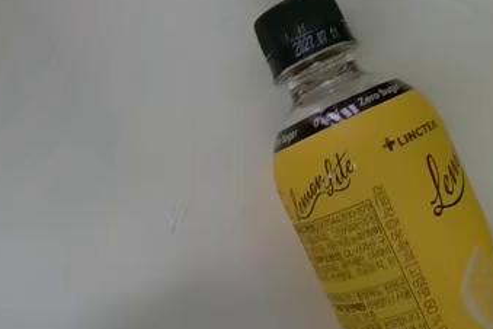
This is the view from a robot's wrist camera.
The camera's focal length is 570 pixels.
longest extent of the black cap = 29 mm.
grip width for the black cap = 21 mm.
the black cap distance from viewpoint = 187 mm.
